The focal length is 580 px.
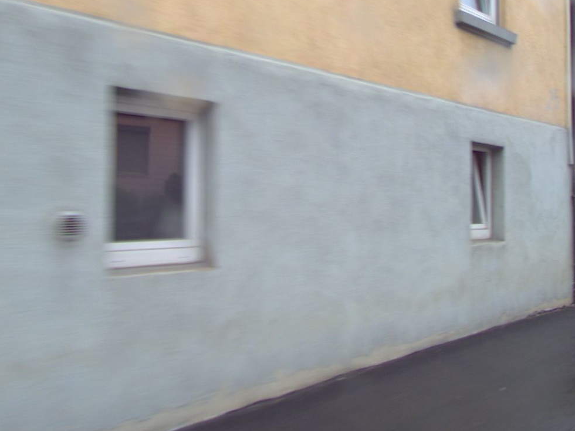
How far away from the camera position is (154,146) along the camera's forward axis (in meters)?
3.29

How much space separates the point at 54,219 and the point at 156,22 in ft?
3.89

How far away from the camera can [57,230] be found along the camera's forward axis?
2.72m

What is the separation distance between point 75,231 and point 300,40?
2020mm

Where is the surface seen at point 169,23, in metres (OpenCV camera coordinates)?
(-0.67, -1.04, 3.20)

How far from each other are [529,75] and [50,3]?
5285mm

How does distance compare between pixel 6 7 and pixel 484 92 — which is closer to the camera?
pixel 6 7

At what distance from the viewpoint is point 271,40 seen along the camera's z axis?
3714 millimetres

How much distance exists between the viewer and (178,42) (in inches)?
124

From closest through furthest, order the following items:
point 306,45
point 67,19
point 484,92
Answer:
point 67,19 < point 306,45 < point 484,92

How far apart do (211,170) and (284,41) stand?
3.31ft

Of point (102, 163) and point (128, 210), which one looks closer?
point (102, 163)

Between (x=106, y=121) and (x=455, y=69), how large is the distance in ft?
11.5

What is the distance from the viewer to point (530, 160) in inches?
247

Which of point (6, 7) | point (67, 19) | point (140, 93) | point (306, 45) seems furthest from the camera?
point (306, 45)

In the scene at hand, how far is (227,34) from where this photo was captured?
3.46m

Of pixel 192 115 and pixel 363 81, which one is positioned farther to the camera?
pixel 363 81

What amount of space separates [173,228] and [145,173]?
0.36 metres

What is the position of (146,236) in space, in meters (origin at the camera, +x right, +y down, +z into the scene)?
(-0.80, 0.11, 3.25)

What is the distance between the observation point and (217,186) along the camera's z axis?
135 inches

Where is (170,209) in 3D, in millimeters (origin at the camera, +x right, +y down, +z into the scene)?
(-698, -32, 3404)

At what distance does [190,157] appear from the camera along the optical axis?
3.47 metres

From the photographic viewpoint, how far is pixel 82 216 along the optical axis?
9.13 feet
